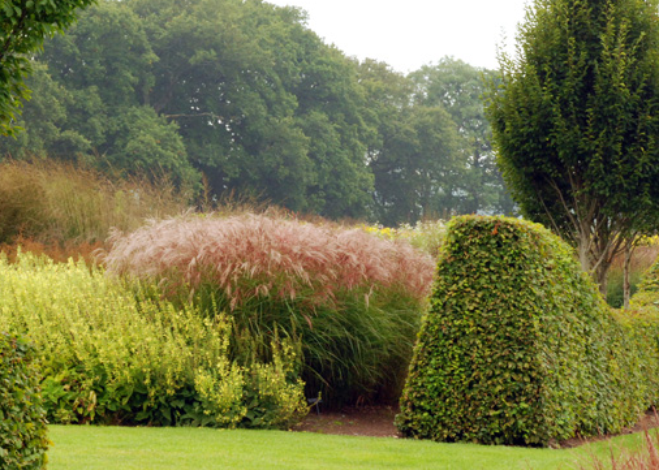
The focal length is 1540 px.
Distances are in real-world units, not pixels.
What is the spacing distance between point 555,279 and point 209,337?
342cm

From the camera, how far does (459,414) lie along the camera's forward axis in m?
13.2

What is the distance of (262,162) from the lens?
76.9 metres

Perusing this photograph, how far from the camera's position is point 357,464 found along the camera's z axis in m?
11.0

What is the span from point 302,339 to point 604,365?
10.0 ft

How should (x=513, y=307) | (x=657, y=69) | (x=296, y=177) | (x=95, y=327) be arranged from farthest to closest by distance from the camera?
(x=296, y=177) > (x=657, y=69) > (x=95, y=327) > (x=513, y=307)

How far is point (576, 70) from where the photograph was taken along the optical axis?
69.1 feet

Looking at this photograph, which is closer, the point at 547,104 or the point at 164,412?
the point at 164,412

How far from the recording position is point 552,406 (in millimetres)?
12773

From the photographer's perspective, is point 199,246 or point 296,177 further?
point 296,177

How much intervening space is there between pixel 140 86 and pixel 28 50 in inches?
2650

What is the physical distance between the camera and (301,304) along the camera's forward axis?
50.6 ft

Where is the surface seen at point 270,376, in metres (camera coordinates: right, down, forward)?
(-0.54, 1.28, 13.89)

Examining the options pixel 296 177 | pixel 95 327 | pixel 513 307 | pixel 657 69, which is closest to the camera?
pixel 513 307

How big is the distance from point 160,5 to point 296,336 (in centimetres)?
6609

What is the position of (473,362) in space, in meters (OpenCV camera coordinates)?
(1.23, 1.09, 13.18)

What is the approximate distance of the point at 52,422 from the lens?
558 inches

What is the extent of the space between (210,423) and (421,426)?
1928mm

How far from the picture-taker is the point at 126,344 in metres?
14.8

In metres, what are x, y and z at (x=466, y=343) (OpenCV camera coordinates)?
(1.18, 0.93, 13.24)

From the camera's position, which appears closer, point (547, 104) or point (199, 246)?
point (199, 246)

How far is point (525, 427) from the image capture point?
12.7m

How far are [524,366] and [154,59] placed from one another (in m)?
60.0
